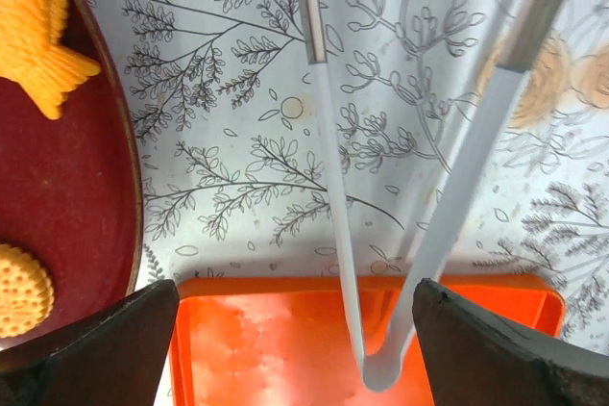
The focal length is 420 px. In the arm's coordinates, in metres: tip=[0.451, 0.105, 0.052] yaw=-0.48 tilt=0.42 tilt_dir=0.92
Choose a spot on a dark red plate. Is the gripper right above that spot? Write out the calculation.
Dark red plate: at (4, 175)
Where the gripper would land: (285, 225)
Offset right in the image: about -0.117 m
Offset up in the image: about 0.029 m
Image right, in the arm's axes = (cos(yaw), sin(yaw)) = (cos(-0.48), sin(-0.48)) = (0.887, -0.462)
Image up, in the arm's axes = (-sin(yaw), cos(yaw)) = (0.462, 0.887)
Move = offset right * image right + offset up * image up = -0.117 * (0.887, -0.462) + 0.029 * (0.462, 0.887) = (-0.090, 0.080) m
Target = tip + move = (0.451, 0.105) + (-0.090, 0.080) = (0.361, 0.185) m
Length of the move = sqrt((-0.090)^2 + 0.080^2) = 0.120 m
Lined up (within 0.02 m)? 0.120 >= 0.02, so no
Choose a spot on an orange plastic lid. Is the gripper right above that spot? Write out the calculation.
Orange plastic lid: at (275, 403)
Where the gripper would land: (285, 225)
Offset right in the image: about -0.009 m
Offset up in the image: about -0.117 m
Image right, in the arm's axes = (cos(yaw), sin(yaw)) = (cos(-0.48), sin(-0.48)) = (0.887, -0.462)
Image up, in the arm's axes = (-sin(yaw), cos(yaw)) = (0.462, 0.887)
Move = offset right * image right + offset up * image up = -0.009 * (0.887, -0.462) + (-0.117) * (0.462, 0.887) = (-0.062, -0.100) m
Target = tip + move = (0.451, 0.105) + (-0.062, -0.100) = (0.389, 0.005) m
Length of the move = sqrt((-0.062)^2 + (-0.100)^2) = 0.118 m
Lined up (within 0.02 m)? 0.118 >= 0.02, so no
